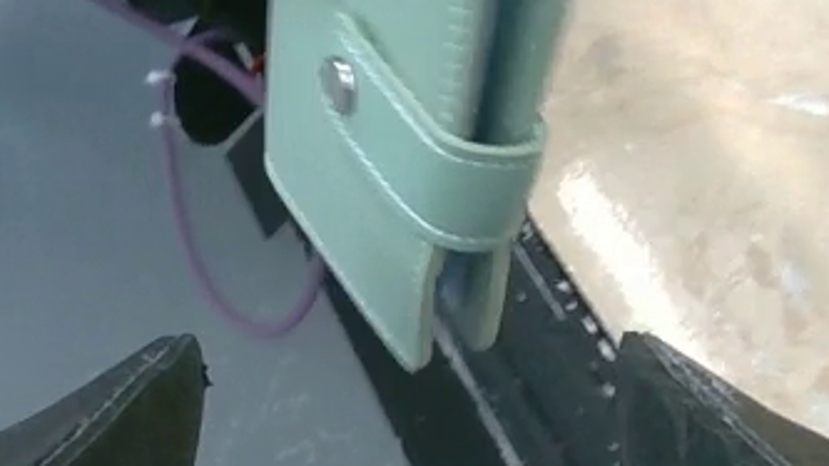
[request] How far is the card holder near 407,53 beyond where the jaws currently end, along the gripper axis?
[reply] 3.5 centimetres
